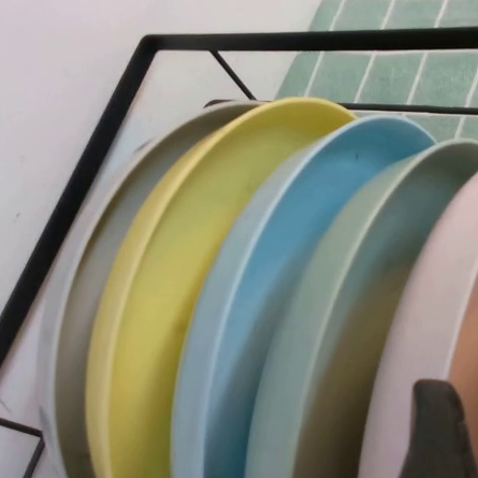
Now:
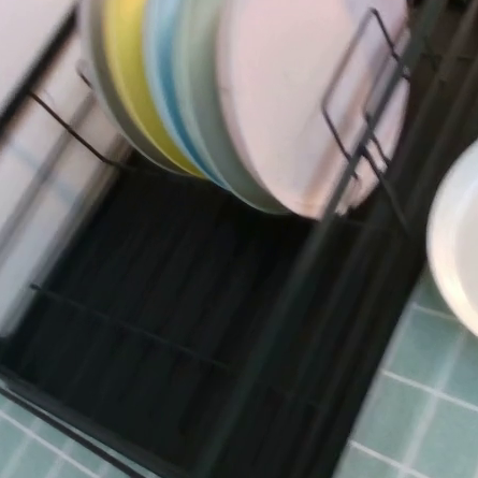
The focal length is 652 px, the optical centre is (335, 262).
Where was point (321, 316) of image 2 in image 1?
out of view
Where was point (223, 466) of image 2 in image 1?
out of view
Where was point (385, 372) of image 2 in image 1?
out of view
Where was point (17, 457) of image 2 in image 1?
out of view
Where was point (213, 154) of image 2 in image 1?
out of view
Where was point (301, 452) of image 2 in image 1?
out of view
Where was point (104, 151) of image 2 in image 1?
hidden
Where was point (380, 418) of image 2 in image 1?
out of view
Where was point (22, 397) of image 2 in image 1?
out of view
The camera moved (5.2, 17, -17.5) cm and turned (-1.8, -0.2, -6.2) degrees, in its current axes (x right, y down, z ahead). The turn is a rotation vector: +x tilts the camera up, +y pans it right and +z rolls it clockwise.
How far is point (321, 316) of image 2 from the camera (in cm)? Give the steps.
Match in image 1: out of view, so can't triangulate
Depth ≈ 45.2 cm
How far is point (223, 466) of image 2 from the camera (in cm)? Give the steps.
Match in image 1: out of view, so can't triangulate
Depth ≈ 42.7 cm
